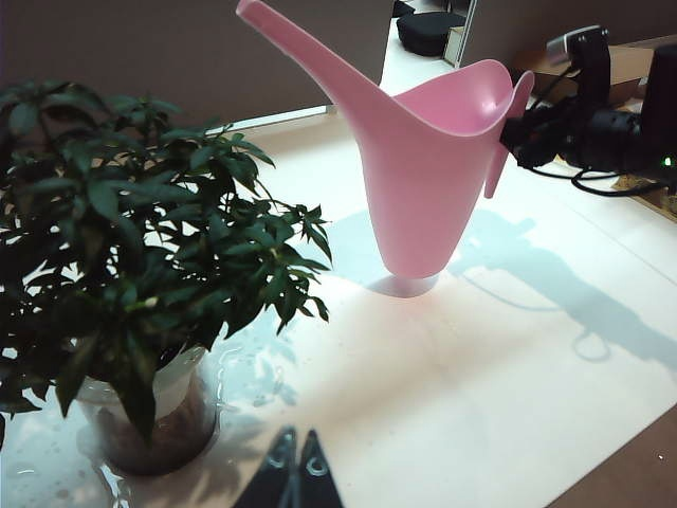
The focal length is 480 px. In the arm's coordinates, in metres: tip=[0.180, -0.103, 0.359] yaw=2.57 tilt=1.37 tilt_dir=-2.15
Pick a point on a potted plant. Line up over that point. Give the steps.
Potted plant: pixel (116, 320)
Going straight down, the gripper lands: below the image
Gap right in the image ≈ -0.073 m
Gap up in the image ≈ 0.071 m
Image right, in the arm's axes = (cos(yaw), sin(yaw)) = (cos(2.57), sin(2.57)) = (-0.841, 0.541)
Image up, in the arm's axes = (-sin(yaw), cos(yaw)) = (-0.541, -0.841)
Move = gap right × image right + gap up × image up = -0.073 × (-0.841, 0.541) + 0.071 × (-0.541, -0.841) = (0.023, -0.099) m
Target = tip + move = (0.180, -0.103) + (0.023, -0.099) = (0.203, -0.202) m
Distance to move = √(0.023² + (-0.099)²) = 0.102 m
Lined up before the move (within 0.02 m)? 0.102 ≥ 0.02, so no
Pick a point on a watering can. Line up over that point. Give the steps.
Watering can: pixel (431, 148)
Going straight down, the gripper lands: below the image
Gap right in the image ≈ 0.087 m
Gap up in the image ≈ 0.341 m
Image right, in the arm's axes = (cos(yaw), sin(yaw)) = (cos(2.57), sin(2.57)) = (-0.841, 0.541)
Image up, in the arm's axes = (-sin(yaw), cos(yaw)) = (-0.541, -0.841)
Move = gap right × image right + gap up × image up = 0.087 × (-0.841, 0.541) + 0.341 × (-0.541, -0.841) = (-0.258, -0.240) m
Target = tip + move = (0.180, -0.103) + (-0.258, -0.240) = (-0.078, -0.343) m
Distance to move = √((-0.258)² + (-0.240)²) = 0.352 m
Lined up before the move (within 0.02 m)? 0.352 ≥ 0.02, so no
